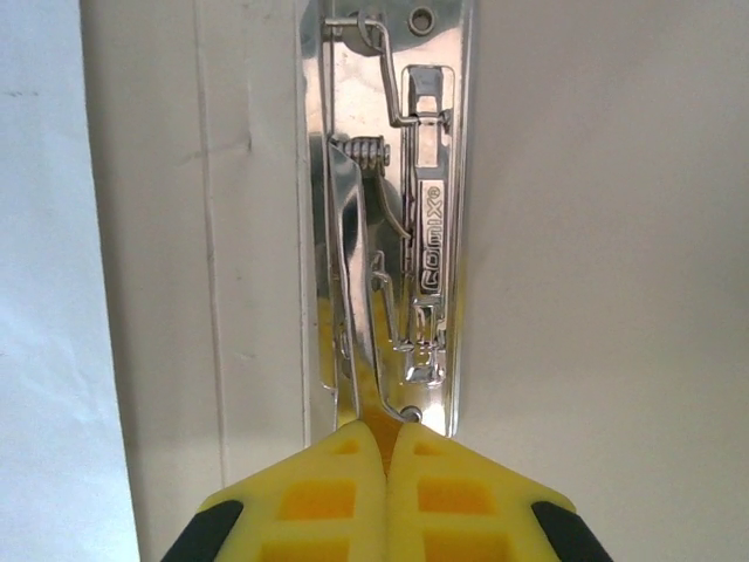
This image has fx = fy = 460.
To center on the white paper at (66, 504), the arm must translate left.
In the end effector frame, the vertical misalignment between the approach axis and the white paper is 2 centimetres down.
Relative to the camera, the white paper sits at a depth of 11 centimetres.
